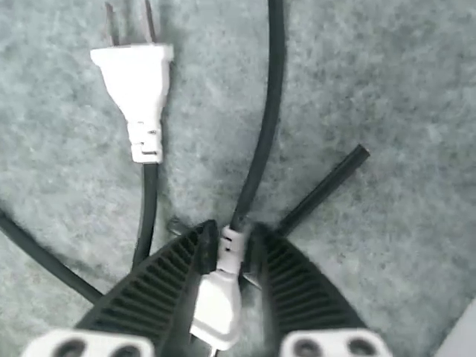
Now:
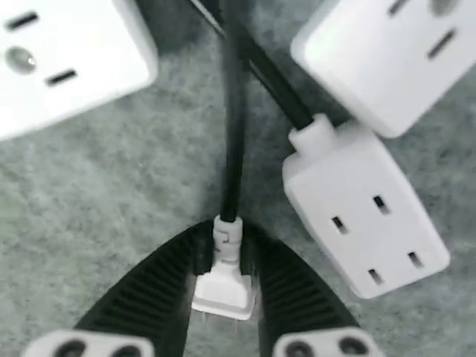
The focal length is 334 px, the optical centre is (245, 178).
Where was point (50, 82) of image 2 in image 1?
out of view
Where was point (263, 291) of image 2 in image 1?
on the gripper
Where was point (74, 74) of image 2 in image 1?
out of view
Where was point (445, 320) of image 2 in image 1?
out of view
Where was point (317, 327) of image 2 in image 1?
on the gripper
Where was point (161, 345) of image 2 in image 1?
on the gripper
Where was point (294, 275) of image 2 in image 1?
on the gripper
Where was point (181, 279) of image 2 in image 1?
on the gripper
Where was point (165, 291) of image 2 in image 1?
on the gripper
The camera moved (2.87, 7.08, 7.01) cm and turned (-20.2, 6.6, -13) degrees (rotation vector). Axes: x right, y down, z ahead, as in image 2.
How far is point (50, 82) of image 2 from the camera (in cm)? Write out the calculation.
Match in image 1: out of view, so can't triangulate
Depth by eye ≈ 7.3 cm
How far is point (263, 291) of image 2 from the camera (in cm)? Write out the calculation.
Match in image 1: it moves with the camera, so can't triangulate
Depth by eye ≈ 9.5 cm
